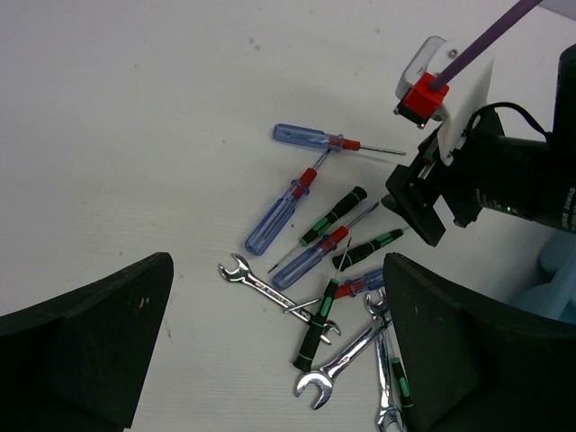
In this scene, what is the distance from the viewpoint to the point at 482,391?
73 millimetres

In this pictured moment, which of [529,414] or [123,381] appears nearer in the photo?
[529,414]

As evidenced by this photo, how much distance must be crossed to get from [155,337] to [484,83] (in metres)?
0.265

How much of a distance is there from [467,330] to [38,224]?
14.32 inches

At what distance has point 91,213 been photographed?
33.4cm

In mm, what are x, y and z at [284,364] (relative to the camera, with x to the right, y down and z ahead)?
(-5, 146, 357)

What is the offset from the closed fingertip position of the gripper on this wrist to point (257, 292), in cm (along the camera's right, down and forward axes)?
(-2.8, 5.7, 21.5)

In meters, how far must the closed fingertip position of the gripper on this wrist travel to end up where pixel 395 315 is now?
0.053

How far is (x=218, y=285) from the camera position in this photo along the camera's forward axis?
13.95 inches

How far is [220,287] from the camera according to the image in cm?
35.4

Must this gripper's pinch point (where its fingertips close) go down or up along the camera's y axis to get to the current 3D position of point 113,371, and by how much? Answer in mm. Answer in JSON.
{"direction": "down", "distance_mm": 27}

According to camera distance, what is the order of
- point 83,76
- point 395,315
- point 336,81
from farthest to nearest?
point 336,81
point 83,76
point 395,315

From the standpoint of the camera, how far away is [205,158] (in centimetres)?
37.8

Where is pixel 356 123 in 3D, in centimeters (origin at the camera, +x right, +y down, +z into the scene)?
(8.4, -12.3, 44.3)

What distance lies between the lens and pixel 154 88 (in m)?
0.378

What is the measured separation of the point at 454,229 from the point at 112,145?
41.4 centimetres

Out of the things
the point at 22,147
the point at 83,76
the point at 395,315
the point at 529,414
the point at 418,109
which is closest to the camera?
the point at 529,414

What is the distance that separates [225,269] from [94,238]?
127 mm

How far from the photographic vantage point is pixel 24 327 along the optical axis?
0.234 feet

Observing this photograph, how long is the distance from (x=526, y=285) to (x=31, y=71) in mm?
631

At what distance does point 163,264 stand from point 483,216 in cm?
45.6

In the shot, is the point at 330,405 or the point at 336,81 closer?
the point at 330,405

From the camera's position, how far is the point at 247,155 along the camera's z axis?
39.2 centimetres

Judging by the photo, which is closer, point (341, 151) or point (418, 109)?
point (418, 109)

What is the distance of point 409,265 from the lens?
0.122m

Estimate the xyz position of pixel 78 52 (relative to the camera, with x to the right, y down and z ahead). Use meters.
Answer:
(-0.221, -0.176, 0.363)

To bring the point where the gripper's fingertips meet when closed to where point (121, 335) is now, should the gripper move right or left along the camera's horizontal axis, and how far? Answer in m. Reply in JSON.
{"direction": "left", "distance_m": 0.045}
